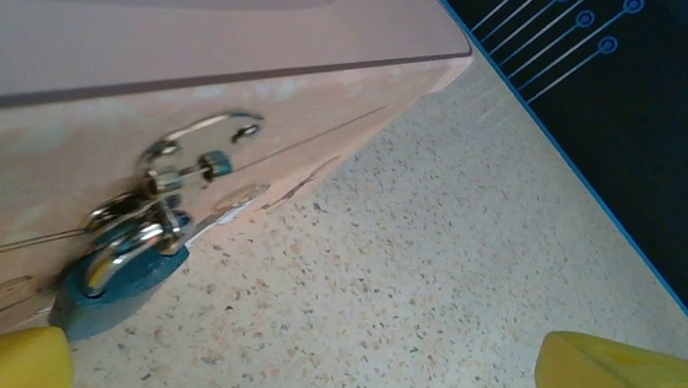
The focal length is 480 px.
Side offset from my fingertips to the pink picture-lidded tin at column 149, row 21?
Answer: 2.0 centimetres left
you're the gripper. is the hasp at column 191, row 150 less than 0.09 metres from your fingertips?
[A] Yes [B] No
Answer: A
